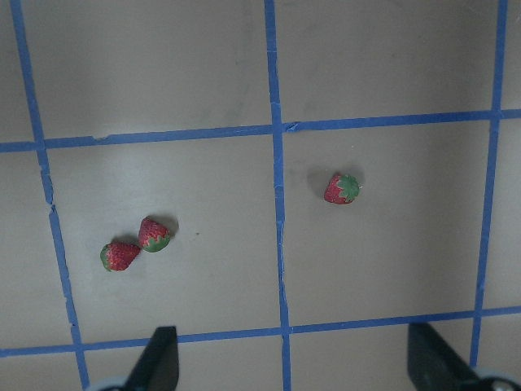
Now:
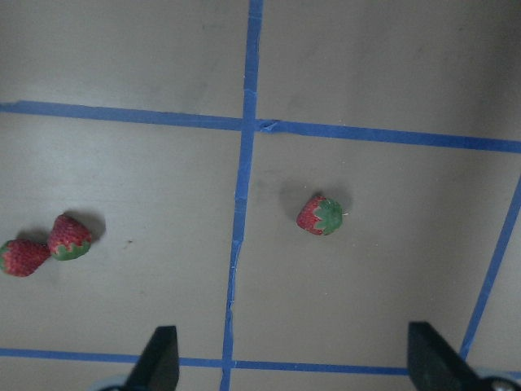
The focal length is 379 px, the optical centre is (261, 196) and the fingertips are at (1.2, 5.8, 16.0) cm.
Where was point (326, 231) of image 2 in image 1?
[349, 198]
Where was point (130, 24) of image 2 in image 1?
[183, 69]
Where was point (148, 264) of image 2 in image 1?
[214, 250]
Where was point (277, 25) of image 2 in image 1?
[288, 54]
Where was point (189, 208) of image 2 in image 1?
[240, 199]
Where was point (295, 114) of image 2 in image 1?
[311, 115]
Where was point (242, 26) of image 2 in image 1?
[263, 58]
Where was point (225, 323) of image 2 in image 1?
[280, 294]
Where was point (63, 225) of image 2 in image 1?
[148, 224]
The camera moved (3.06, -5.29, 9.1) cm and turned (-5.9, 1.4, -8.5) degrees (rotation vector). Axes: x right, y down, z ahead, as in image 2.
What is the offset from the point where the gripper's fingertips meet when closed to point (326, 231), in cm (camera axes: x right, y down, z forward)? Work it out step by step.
In image 1: (349, 198)
Lens distortion: small
Without the rotation = (349, 198) rotated by (5.9, -1.4, 8.5) degrees = (341, 171)
Parallax in y = 171 - 231 = -60 px
Pixels from centre = 171 - 196 = -25 px
Depth = (focal length × move down - pixels from centre × move ahead) / parallax = (379 × (-5.29) - (-25) × 9.1) / (-60) = (-2004.91 - (-227.5)) / (-60) = -1777.41 / (-60) = 29.6 cm
Right of the camera = (x - centre x) × depth / focal length = (326 - 261) × 29.6 / 379 = 5.1 cm
Down from the camera = (y - centre y) × depth / focal length = (231 - 196) × 29.6 / 379 = 2.7 cm
From the fingertips = (right, down, depth) - fingertips = (5.1, 2.7, 29.6) - (1.2, 5.8, 16.0) = (3.9, -3.1, 13.6) cm
Between the fingers? no
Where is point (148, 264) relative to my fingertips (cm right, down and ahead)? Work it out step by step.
In image 1: (214, 250)
Lens distortion: small
Without the rotation = (214, 250) rotated by (5.9, -1.4, 8.5) degrees = (200, 203)
Parallax in y = 203 - 264 = -61 px
Pixels from centre = 203 - 196 = 7 px
Depth = (focal length × move down - pixels from centre × move ahead) / parallax = (379 × (-5.29) - 7 × 9.1) / (-61) = (-2004.91 - 63.7) / (-61) = -2068.61 / (-61) = 33.9 cm
Right of the camera = (x - centre x) × depth / focal length = (148 - 261) × 33.9 / 379 = -10.1 cm
Down from the camera = (y - centre y) × depth / focal length = (264 - 196) × 33.9 / 379 = 6.1 cm
From the fingertips = (right, down, depth) - fingertips = (-10.1, 6.1, 33.9) - (1.2, 5.8, 16.0) = (-11.3, 0.3, 17.9) cm
Between the fingers? no
